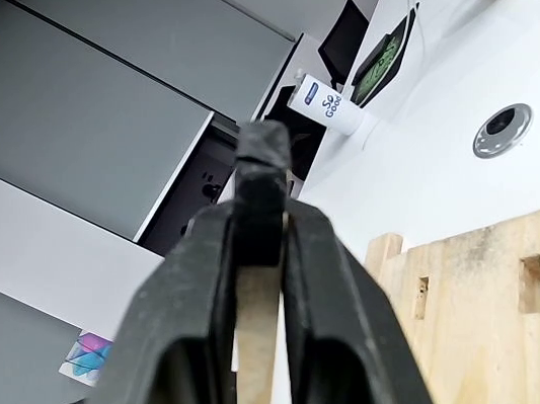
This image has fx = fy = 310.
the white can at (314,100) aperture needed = 7.7 centimeters.
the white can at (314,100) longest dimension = 16.9 centimeters.
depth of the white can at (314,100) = 70.2 centimeters.
